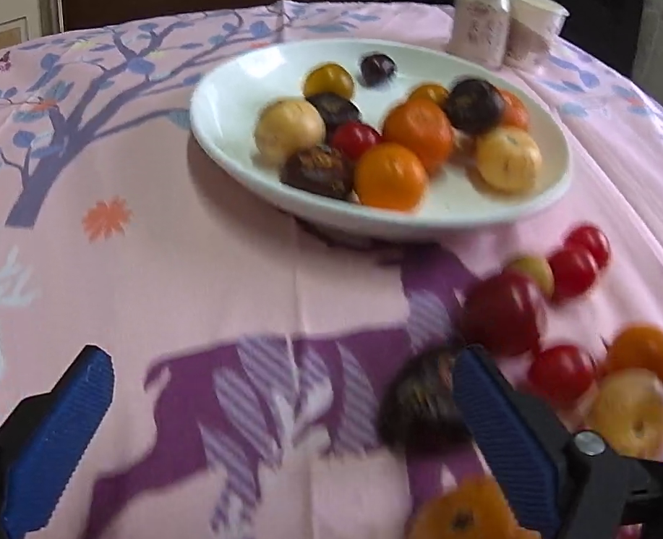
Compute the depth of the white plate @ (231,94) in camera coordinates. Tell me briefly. Around 295 mm.
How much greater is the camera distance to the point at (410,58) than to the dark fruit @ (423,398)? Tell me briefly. About 212 mm.
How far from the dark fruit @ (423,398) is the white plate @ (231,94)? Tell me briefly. Looks like 246 mm.
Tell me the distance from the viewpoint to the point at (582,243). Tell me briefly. Looks like 215 mm.
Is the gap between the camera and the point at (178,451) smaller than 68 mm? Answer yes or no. No
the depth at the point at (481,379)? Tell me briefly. 100 mm or so.
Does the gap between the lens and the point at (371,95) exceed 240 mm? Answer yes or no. Yes
